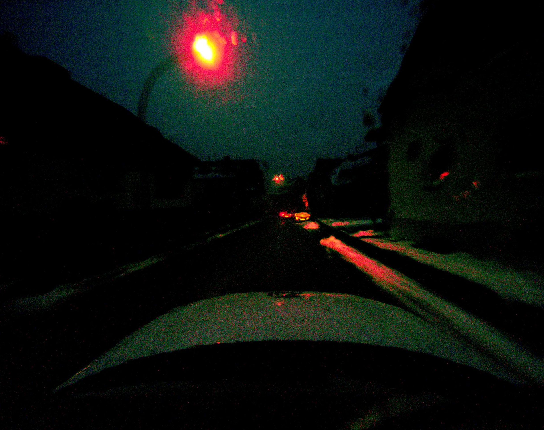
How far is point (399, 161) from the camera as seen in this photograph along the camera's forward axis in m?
8.17

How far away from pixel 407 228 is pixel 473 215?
2.52 m

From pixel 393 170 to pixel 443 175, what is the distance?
2.09 meters

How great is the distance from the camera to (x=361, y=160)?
84.0 ft

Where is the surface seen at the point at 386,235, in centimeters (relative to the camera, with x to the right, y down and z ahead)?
(508, 91, 941)

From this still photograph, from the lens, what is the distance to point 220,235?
12633 millimetres

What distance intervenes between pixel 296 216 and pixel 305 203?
23.5 m

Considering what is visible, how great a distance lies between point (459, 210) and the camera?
5996mm

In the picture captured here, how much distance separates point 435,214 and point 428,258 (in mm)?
2303

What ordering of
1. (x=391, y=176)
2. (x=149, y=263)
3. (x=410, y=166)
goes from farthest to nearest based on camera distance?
(x=391, y=176), (x=410, y=166), (x=149, y=263)

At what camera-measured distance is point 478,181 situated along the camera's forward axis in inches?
213

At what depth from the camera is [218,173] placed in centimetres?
3615

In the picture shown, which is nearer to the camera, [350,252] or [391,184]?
[350,252]

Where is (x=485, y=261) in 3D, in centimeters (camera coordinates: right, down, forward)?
(490, 106, 475)

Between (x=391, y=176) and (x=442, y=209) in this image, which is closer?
(x=442, y=209)

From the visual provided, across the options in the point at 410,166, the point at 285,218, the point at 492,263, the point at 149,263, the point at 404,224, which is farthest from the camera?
the point at 285,218

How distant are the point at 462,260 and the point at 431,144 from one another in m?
3.96

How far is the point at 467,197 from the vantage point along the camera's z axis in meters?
5.74

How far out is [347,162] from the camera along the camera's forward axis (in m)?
29.3

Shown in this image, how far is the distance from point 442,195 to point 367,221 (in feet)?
35.3

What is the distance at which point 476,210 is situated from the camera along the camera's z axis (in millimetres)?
5532

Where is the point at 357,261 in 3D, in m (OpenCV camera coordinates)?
(2.33, 1.24, 5.79)

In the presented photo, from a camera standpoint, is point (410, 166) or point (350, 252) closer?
point (350, 252)
